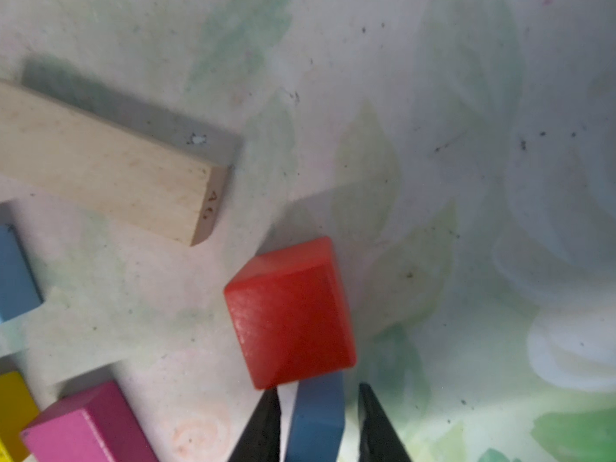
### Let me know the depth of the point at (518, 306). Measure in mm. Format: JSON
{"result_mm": 101}

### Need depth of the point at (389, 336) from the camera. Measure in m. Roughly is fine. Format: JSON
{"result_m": 0.10}

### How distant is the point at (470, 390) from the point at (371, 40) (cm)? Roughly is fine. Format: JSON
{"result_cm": 12}

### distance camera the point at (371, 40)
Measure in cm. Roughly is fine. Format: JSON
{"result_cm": 9}

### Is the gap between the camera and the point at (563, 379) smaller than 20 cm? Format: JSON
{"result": true}

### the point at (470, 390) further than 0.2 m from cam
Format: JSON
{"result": false}

